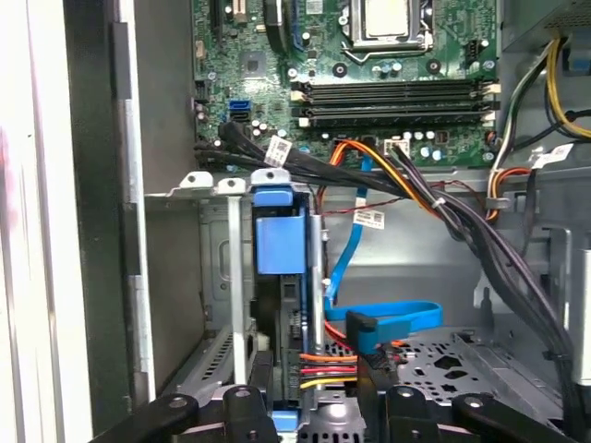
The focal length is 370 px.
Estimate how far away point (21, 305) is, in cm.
34.7
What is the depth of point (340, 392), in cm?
23.2
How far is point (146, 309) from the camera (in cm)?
16.3
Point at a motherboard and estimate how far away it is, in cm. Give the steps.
Pixel: (312, 73)
Edge pixels: (195, 83), (497, 83)
Apparent span = 497 − 195 = 302 px
Physical span ≈ 23.8 cm
Distance from the camera = focal length × physical span ÷ apparent span = 370 × 23.8 ÷ 302 = 29.2 cm
